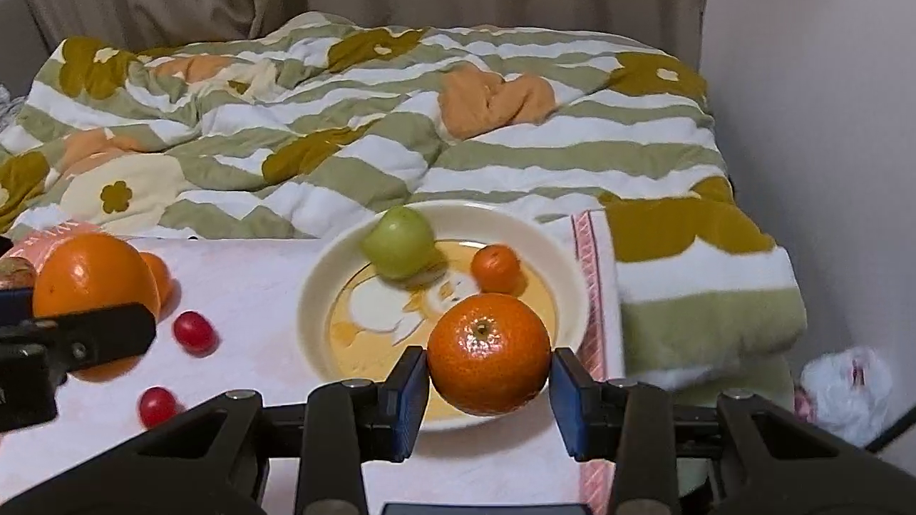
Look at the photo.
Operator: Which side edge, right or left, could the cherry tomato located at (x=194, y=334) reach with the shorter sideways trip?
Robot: left
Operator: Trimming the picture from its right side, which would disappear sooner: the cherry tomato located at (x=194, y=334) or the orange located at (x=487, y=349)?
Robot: the orange
